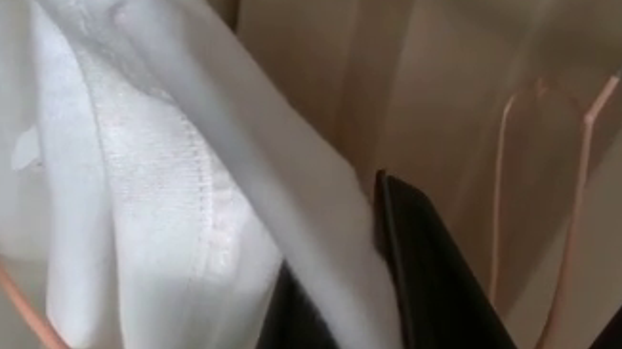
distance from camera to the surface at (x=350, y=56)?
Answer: From the viewpoint of this photo, the surface at (x=350, y=56) is 67.9 cm away.
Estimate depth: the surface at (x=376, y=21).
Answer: The picture puts the surface at (x=376, y=21) at a depth of 62.8 cm.
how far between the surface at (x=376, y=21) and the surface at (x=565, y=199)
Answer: The surface at (x=376, y=21) and the surface at (x=565, y=199) are 26.0 cm apart.
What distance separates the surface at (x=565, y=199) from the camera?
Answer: The z-distance from the camera to the surface at (x=565, y=199) is 61.0 cm.
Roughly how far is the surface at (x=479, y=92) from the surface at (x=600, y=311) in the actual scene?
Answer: A string stretched from the surface at (x=479, y=92) to the surface at (x=600, y=311) would measure 27.4 cm.
